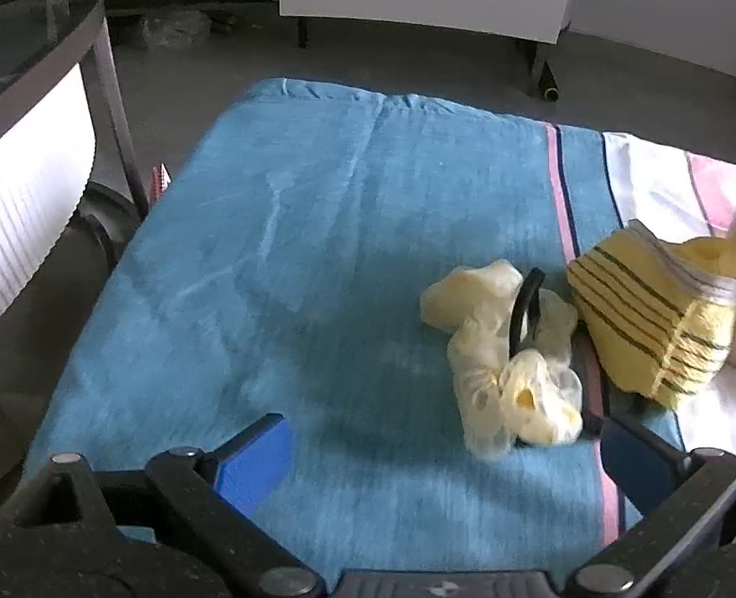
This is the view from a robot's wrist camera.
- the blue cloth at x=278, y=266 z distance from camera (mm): 254
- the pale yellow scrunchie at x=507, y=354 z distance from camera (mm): 180
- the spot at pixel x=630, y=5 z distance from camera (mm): 1199
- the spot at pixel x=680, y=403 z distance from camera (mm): 190
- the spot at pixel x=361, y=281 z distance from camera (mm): 251
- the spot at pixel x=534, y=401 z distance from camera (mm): 165
